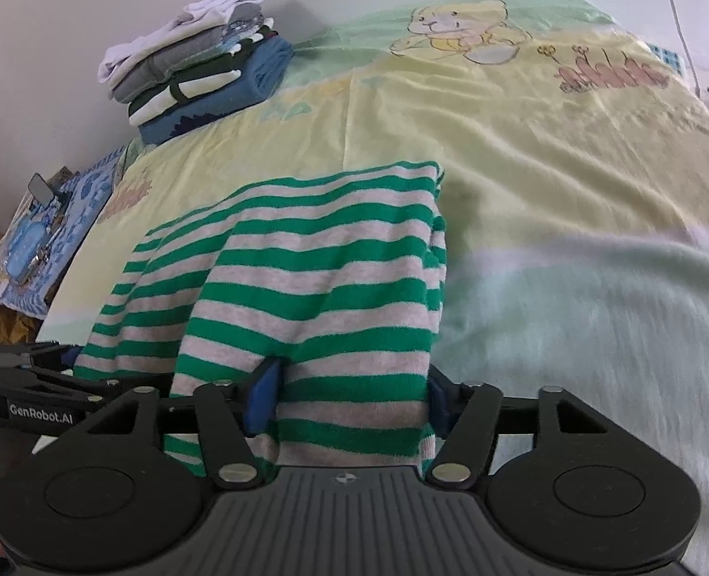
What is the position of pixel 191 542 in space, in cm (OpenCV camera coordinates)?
(-2.3, 3.6, 3.8)

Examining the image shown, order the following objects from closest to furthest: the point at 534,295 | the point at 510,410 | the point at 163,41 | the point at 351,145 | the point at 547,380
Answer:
the point at 510,410, the point at 547,380, the point at 534,295, the point at 351,145, the point at 163,41

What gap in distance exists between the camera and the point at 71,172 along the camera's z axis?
0.84 metres

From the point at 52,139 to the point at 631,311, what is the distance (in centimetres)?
124.5

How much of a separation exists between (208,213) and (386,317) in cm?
14.7

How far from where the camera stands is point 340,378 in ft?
0.41

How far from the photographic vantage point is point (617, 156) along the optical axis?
190 millimetres

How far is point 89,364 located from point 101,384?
0.09m

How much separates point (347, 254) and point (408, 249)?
2.6 cm

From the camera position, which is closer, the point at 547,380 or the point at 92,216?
the point at 547,380

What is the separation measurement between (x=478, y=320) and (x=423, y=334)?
6.0 centimetres

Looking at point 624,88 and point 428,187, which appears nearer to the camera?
point 428,187

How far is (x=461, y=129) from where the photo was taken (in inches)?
10.06

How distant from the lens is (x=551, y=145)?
0.22 metres

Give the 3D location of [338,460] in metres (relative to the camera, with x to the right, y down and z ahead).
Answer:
(-0.005, 0.054, 0.105)

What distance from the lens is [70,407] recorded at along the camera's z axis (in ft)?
0.36

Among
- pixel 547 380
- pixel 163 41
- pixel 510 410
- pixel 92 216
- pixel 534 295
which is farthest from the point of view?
pixel 92 216

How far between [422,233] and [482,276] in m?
0.06

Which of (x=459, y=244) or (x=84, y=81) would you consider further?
(x=84, y=81)

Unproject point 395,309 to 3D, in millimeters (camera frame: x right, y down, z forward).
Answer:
(15, 8, 132)

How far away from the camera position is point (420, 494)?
52 millimetres

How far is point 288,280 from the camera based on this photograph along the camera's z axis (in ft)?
0.53

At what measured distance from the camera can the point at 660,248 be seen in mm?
147
